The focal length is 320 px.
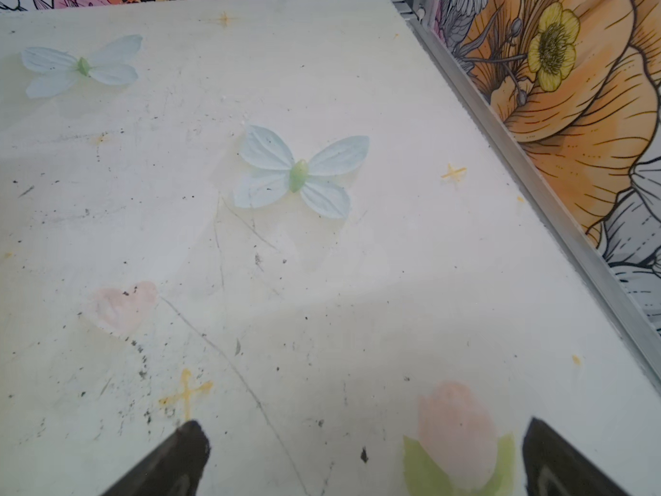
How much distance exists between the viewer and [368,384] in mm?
170

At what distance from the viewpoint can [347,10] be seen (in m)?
0.379

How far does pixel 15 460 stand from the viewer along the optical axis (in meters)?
0.162

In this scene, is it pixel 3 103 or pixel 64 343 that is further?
pixel 3 103

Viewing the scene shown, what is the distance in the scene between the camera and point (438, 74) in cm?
31.4

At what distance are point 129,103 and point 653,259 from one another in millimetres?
438

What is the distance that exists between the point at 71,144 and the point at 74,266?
0.358ft

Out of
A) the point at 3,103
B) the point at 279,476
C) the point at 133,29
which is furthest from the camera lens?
the point at 133,29

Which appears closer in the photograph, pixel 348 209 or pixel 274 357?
pixel 274 357

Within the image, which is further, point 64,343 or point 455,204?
point 455,204

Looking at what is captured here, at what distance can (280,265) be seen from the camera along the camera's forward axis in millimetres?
208

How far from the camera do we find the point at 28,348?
0.618 ft

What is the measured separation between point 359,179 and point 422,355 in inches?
5.09

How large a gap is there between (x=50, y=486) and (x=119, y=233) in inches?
5.07

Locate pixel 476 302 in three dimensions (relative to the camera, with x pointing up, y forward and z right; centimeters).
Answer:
(-3.2, 19.1, 9.1)

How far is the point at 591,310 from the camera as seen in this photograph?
0.185m

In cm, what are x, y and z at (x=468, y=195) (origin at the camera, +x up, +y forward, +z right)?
(3.7, 23.5, 10.6)

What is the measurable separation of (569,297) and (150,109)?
348 mm

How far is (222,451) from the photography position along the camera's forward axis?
0.158 metres

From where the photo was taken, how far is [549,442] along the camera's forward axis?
72 millimetres

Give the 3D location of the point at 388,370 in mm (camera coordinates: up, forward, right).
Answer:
(-63, 173, 32)

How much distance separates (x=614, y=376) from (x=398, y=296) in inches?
5.08

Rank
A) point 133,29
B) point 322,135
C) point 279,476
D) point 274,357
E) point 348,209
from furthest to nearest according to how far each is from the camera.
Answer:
point 133,29 > point 322,135 > point 348,209 > point 274,357 > point 279,476
